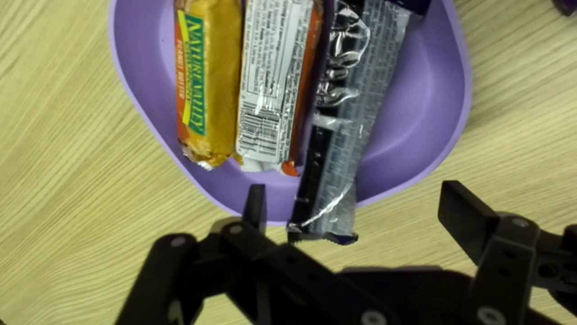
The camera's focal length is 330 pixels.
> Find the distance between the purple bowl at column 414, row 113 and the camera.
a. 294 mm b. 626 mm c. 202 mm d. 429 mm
c
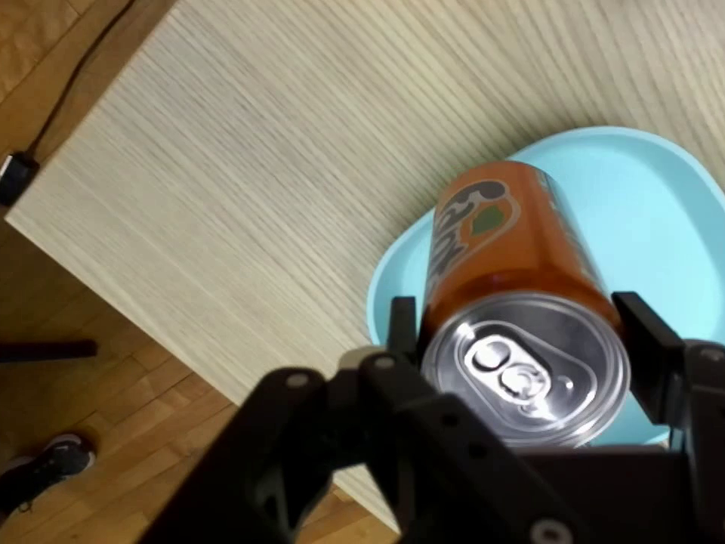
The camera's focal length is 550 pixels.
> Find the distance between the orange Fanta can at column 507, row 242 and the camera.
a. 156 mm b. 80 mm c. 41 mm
a
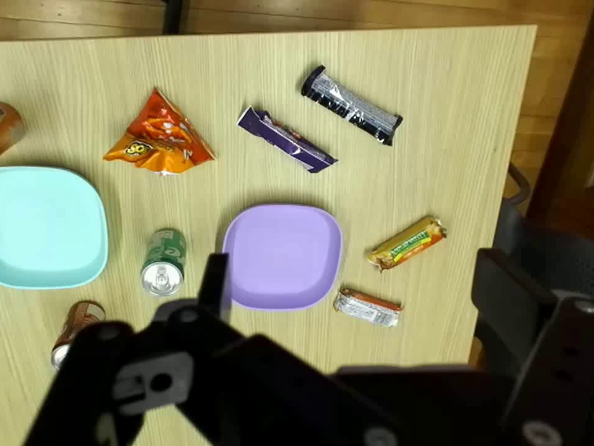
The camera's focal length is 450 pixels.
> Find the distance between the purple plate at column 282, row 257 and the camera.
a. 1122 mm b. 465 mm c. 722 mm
c
